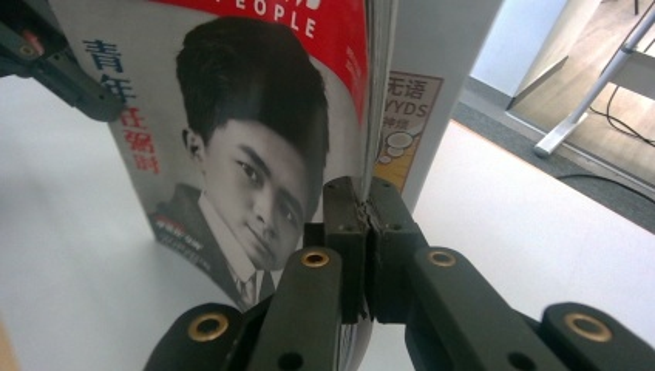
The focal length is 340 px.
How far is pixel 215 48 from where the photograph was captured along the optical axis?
5.24 inches

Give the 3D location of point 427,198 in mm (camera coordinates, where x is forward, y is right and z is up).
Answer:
(368, 110, -15)

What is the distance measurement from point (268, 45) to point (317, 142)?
4.1cm

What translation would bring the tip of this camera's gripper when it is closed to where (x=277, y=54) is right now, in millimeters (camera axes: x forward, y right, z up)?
(6, -26, 52)

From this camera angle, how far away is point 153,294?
0.268m

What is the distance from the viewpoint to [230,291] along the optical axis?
0.861ft

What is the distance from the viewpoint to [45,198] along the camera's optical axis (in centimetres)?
32.2

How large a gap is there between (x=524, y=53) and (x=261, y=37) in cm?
180.8

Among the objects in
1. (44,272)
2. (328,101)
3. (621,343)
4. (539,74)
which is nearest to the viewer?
(621,343)

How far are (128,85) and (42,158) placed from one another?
268 mm

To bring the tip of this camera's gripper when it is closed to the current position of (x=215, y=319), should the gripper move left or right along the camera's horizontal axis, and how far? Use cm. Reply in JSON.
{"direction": "left", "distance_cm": 2.8}

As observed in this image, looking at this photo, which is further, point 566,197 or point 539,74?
point 539,74

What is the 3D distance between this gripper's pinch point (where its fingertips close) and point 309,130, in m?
0.038

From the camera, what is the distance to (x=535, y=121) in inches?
66.15

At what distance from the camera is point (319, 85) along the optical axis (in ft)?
0.374

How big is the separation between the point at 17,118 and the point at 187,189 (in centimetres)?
33.8

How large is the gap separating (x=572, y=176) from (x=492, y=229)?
1400 mm

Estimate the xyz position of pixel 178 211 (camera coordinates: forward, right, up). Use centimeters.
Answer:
(24.4, -10.8, -1.9)

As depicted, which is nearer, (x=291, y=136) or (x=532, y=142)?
(x=291, y=136)

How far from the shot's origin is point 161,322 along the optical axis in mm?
255

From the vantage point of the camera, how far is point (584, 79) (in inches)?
80.89

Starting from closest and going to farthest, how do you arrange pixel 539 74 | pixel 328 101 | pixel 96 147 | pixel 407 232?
pixel 407 232, pixel 328 101, pixel 96 147, pixel 539 74

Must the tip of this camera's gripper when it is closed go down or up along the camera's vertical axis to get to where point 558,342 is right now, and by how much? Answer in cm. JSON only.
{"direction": "down", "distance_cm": 1.8}

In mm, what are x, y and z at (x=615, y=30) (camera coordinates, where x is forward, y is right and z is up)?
(2705, 2338, 1254)

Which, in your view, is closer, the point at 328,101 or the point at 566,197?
the point at 328,101

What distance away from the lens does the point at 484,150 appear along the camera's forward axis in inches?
17.16

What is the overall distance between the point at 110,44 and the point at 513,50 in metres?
1.814
